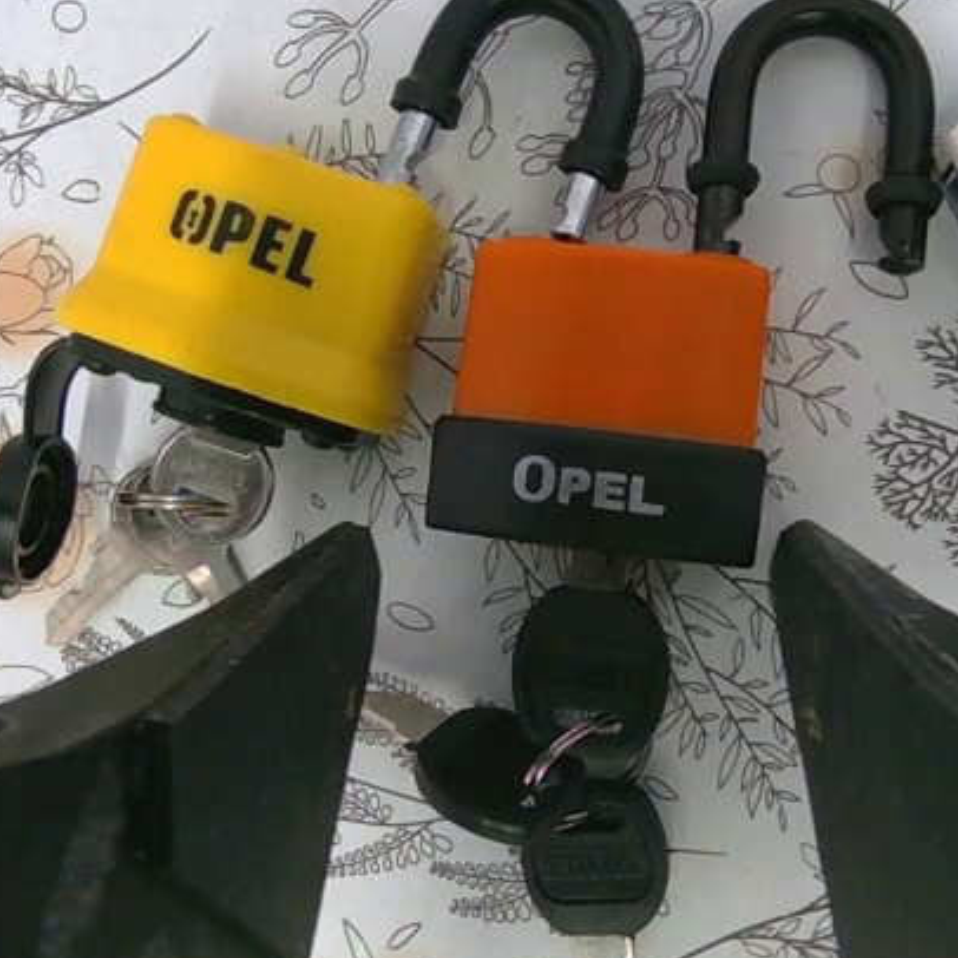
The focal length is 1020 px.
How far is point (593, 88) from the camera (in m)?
0.152
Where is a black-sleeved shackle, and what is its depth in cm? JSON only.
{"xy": [822, 12], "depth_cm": 14.6}
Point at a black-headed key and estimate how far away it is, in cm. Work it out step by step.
Pixel: (593, 855)
Edge pixels: (525, 876), (666, 876)
Size in the image = 666 - 525 = 141 px
Actual size ≈ 2.1 cm
Depth = focal length * actual size / size in the image = 1020 * 2.1 / 141 = 15.2 cm
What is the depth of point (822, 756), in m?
0.119
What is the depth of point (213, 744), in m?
0.084
